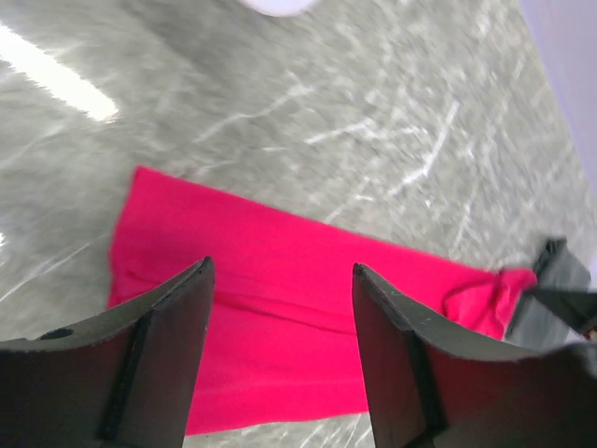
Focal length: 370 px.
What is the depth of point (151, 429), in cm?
8.7
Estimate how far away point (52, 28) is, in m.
0.22
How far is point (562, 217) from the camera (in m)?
0.69
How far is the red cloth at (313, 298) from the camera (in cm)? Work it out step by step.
Physical size ≈ 20.8 cm
Opposite edges: (282, 420), (332, 228)
Size in the image = √((332 - 282)² + (420 - 228)²) = 198 px
Distance = focal length · physical size / size in the image = 370 · 20.8 / 198 = 38.9 cm
